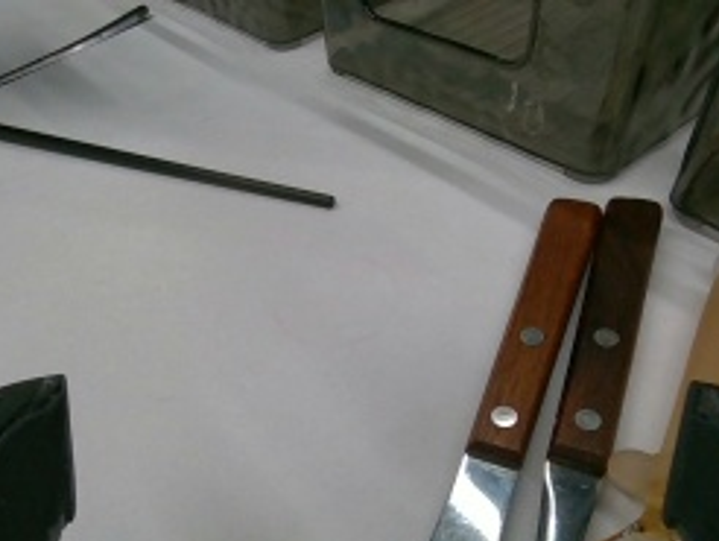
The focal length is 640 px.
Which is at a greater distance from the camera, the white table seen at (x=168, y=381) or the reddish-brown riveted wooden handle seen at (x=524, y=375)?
The white table, by depth.
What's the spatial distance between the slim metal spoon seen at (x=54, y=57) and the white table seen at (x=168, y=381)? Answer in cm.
They're about 26.6 centimetres apart.
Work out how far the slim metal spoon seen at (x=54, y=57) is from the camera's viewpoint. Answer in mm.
Maybe 356 millimetres.
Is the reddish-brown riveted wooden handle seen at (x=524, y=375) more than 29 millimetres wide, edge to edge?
No
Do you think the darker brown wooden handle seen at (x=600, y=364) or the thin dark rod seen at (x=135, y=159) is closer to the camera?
I'd say the darker brown wooden handle.
